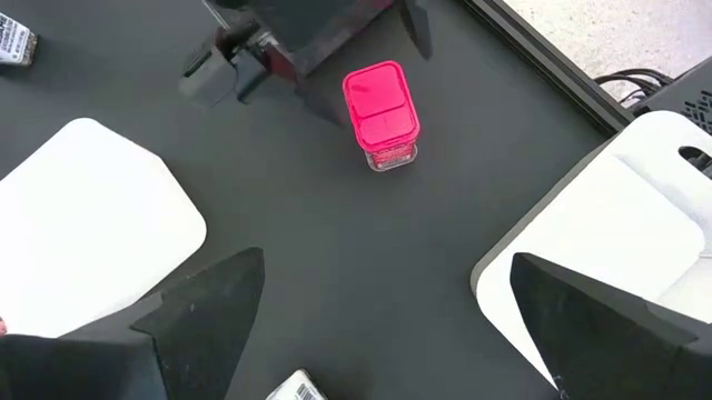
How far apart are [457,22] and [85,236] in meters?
0.396

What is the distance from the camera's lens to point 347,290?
34.2 centimetres

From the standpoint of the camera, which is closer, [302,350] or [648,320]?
[648,320]

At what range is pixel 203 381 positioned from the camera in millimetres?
72

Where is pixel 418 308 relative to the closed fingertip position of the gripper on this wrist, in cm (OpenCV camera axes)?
(4.5, 8.0, 22.2)

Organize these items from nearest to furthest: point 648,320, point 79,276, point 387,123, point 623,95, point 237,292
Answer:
point 648,320
point 237,292
point 387,123
point 79,276
point 623,95

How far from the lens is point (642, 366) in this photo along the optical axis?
6.4 centimetres

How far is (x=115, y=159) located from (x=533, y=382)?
0.405 m

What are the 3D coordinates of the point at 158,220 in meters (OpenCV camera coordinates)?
(-0.167, 0.016, 0.299)

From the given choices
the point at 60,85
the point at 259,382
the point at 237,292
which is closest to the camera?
the point at 237,292

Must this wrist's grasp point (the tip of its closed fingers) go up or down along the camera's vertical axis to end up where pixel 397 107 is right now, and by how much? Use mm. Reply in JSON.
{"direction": "up", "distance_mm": 91}

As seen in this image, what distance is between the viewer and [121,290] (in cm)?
30.7

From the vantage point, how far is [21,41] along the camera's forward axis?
399mm

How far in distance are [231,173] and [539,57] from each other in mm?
317

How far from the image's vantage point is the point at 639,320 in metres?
0.066

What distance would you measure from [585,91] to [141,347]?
0.381 m

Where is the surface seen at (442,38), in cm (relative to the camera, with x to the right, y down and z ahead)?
(8.4, -16.4, 36.0)

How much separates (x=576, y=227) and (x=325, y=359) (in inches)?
10.12

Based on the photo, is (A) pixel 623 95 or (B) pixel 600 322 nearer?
(B) pixel 600 322

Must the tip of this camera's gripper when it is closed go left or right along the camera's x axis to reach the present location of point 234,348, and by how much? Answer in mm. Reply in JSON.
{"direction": "left", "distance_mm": 40}

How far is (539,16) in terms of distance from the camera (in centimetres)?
118.8

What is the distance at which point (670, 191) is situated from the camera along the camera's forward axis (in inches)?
11.86

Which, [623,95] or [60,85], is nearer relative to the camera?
[60,85]

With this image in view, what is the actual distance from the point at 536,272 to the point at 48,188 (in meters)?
0.377

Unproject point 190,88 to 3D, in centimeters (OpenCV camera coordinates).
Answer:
(-9.6, -6.5, 20.6)

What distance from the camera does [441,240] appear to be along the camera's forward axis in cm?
33.7

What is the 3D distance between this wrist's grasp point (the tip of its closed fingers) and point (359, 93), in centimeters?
20.1
